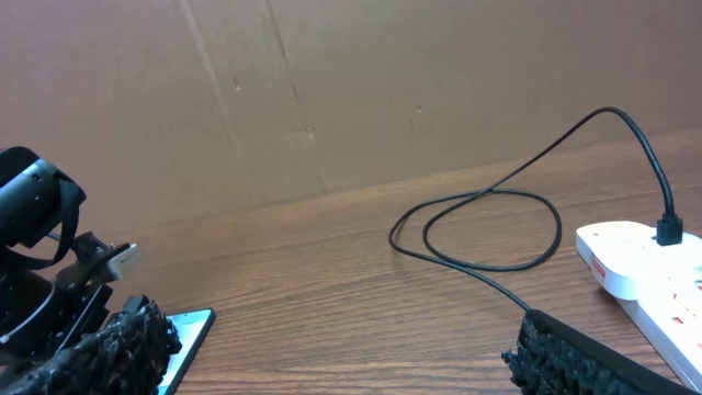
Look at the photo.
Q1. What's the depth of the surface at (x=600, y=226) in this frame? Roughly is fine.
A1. The surface at (x=600, y=226) sits about 0.34 m away.

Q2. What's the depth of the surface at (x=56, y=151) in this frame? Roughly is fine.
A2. The surface at (x=56, y=151) sits about 0.71 m away.

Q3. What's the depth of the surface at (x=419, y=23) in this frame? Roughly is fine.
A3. The surface at (x=419, y=23) sits about 0.53 m away.

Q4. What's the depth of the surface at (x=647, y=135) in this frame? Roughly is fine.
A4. The surface at (x=647, y=135) sits about 0.53 m away.

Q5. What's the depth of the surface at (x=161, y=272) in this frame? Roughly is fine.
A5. The surface at (x=161, y=272) sits about 0.56 m away.

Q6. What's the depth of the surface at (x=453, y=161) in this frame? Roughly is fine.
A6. The surface at (x=453, y=161) sits about 0.60 m away.

